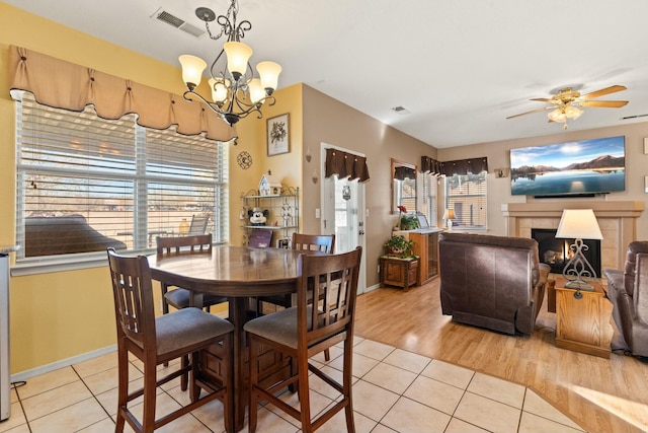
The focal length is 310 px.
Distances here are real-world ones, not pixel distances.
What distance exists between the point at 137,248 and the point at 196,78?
5.99 ft

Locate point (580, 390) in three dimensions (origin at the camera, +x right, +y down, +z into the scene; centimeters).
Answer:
(174, 118, 207)

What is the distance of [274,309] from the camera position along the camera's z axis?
9.64 ft

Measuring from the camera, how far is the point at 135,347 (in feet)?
5.04

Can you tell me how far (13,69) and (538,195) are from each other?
297 inches

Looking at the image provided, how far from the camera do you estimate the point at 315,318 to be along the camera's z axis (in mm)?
1491

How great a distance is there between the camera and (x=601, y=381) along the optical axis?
7.13 ft

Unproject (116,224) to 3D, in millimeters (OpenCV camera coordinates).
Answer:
(-1919, 75, 2834)

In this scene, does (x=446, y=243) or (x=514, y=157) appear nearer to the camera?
(x=446, y=243)

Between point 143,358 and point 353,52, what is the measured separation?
2904mm

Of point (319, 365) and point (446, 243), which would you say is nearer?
point (319, 365)

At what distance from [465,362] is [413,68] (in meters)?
2.86

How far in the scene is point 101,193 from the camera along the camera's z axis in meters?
2.74

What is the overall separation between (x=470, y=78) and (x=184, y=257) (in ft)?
11.5

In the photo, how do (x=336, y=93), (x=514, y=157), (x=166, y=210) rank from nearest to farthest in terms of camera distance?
1. (x=166, y=210)
2. (x=336, y=93)
3. (x=514, y=157)

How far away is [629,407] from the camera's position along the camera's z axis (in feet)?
6.23

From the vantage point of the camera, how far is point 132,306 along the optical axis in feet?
4.79

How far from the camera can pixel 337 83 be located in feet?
11.9

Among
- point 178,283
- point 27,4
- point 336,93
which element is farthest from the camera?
point 336,93

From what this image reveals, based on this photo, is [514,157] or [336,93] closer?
[336,93]

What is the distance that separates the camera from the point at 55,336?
2434 mm

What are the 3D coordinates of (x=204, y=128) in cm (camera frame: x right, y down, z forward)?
(-129, -94, 328)

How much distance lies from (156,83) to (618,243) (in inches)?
288
